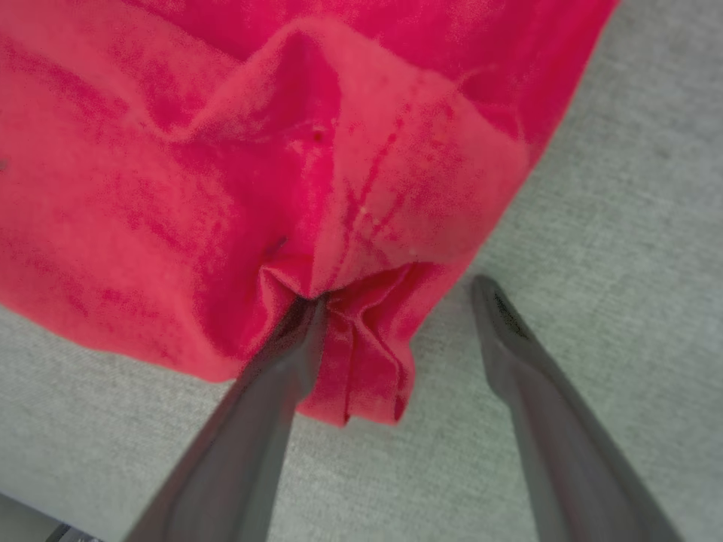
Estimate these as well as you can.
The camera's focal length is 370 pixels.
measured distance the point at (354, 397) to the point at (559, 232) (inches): 2.8
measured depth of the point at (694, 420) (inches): 3.6
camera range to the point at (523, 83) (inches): 3.0
